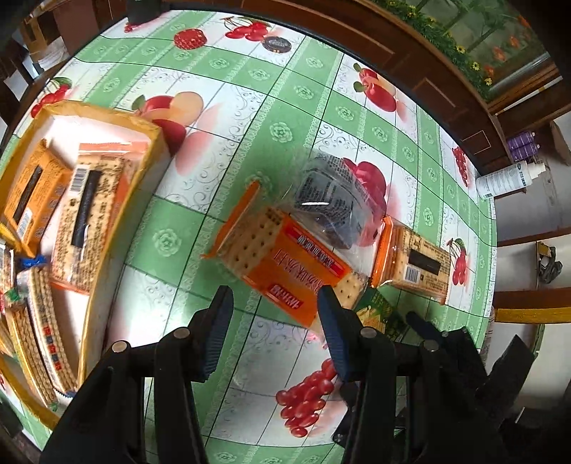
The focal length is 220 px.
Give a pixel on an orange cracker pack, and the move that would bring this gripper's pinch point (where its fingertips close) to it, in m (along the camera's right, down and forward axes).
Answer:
[282, 257], offset (0.005, -0.020, 0.013)

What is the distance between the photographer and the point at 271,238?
5.67 inches

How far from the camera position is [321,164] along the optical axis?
0.16 metres

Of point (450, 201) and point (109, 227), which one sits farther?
point (450, 201)

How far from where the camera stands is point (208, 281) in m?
0.15

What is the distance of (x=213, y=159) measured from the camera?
16.1 cm

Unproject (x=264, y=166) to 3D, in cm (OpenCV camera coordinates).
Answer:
(-0.8, -5.4, 17.1)

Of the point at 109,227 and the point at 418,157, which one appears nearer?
the point at 109,227

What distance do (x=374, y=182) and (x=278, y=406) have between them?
0.23 metres

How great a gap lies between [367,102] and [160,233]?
0.858 ft

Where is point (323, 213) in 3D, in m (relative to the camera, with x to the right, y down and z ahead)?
(0.034, -0.014, 0.148)

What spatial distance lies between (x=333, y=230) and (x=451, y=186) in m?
0.25

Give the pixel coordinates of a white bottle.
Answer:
(506, 178)

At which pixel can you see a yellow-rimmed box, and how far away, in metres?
[126,223], 0.114 metres

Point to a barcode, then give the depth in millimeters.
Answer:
(412, 274), 172 millimeters

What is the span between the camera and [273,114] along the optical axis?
0.18 m

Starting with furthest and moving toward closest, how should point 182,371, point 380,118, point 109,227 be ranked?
point 380,118 > point 109,227 > point 182,371

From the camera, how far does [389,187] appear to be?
0.20 metres

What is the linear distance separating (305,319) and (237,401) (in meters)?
0.09

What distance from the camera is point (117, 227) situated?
0.10m

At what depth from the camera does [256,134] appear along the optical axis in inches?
6.80
